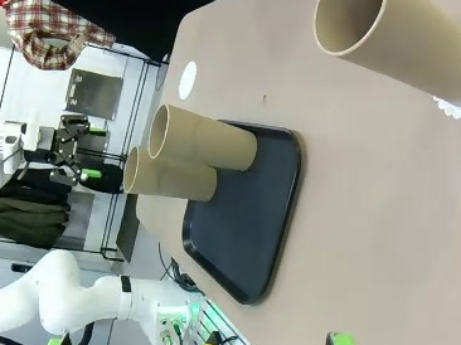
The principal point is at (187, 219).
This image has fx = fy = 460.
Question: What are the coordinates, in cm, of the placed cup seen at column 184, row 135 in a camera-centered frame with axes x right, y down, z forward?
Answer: [-0.7, -13.1, 65.6]

